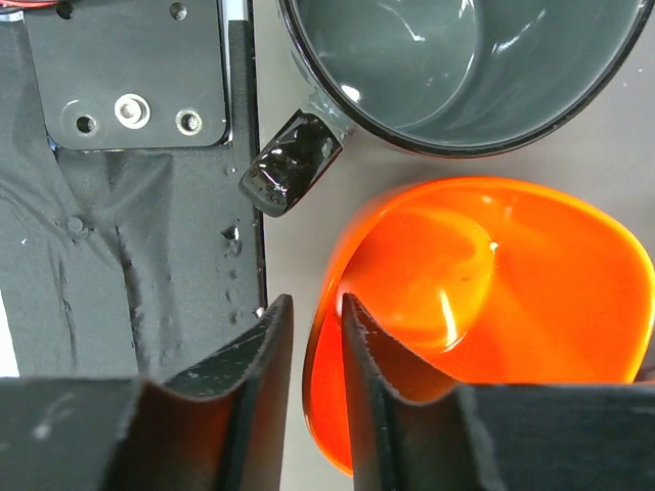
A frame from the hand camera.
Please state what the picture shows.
The picture shows a close view, past two dark gripper fingers, of an orange bowl-like container and a grey handled vessel on a pale surface beside black equipment.
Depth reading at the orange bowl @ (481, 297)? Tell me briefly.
About 7.9 inches.
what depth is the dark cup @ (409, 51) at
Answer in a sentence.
The dark cup @ (409, 51) sits about 6.5 inches away.
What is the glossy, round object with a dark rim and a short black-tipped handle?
A grey mug or pot-like vessel
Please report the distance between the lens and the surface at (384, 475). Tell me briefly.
2.6 inches.
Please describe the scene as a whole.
A gripper's two dark fingers extend into view from the bottom, with one finger overlapping a shiny orange container. Above that container is a grey vessel with a dark rim and a handle, and both rest on a light grey surface. On the left is a black, partly wrinkled covering with a dark plate that has a screw and several holes.
